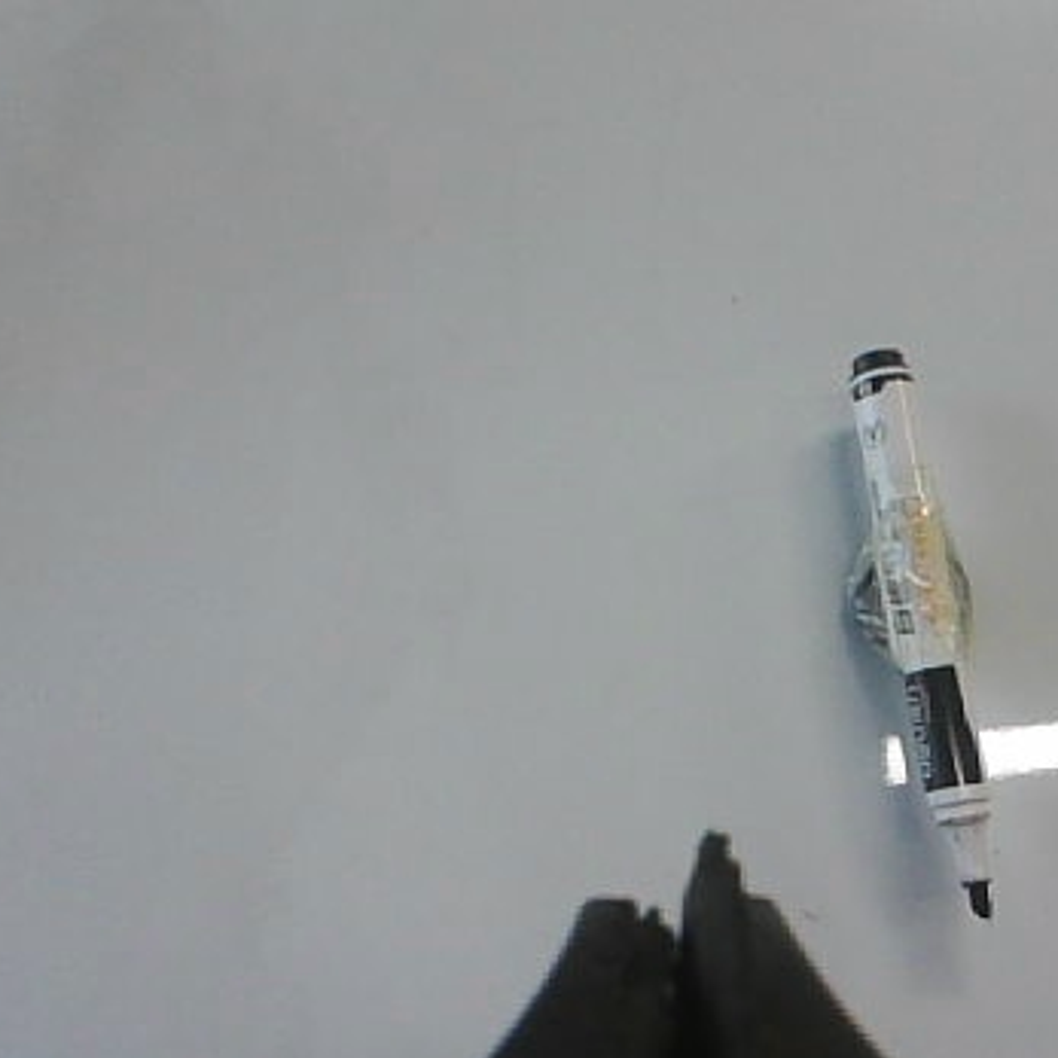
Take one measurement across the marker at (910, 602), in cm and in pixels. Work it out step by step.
Actual size ≈ 13.3 cm
Edges: (850, 375), (990, 903)
Size in the image = √((990 - 850)² + (903 - 375)²) = 546 px
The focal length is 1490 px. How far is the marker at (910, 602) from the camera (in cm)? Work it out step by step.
Distance = focal length × actual size / size in the image = 1490 × 13.3 / 546 = 36.3 cm
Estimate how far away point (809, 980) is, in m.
0.104
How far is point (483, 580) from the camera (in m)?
0.378
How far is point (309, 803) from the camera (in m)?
0.371
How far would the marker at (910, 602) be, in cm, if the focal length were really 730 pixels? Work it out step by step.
Distance = focal length × actual size / size in the image = 730 × 13.3 / 546 = 17.8 cm
